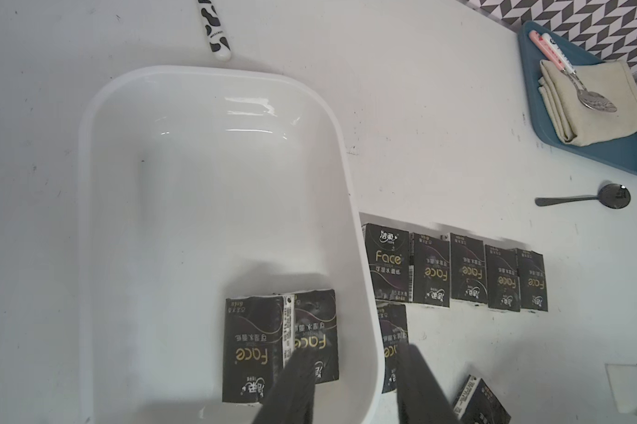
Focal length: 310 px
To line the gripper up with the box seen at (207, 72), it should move 8.7 cm left and 4.6 cm up.
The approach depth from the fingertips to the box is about 16.5 cm.
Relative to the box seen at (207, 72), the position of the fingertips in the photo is lower.
